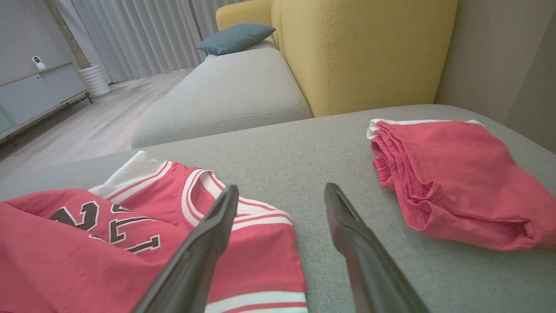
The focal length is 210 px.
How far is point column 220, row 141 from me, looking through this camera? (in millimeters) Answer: Approximately 408 millimeters.
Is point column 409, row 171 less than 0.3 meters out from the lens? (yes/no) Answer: Yes.
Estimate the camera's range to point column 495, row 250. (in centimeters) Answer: Roughly 16.3 centimeters from the viewpoint.
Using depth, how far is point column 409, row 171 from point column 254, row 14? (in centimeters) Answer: Just about 278.1 centimeters.
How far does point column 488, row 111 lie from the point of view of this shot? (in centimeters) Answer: It's about 42.8 centimeters away.
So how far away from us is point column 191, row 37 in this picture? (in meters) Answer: Roughly 3.150 meters from the viewpoint.
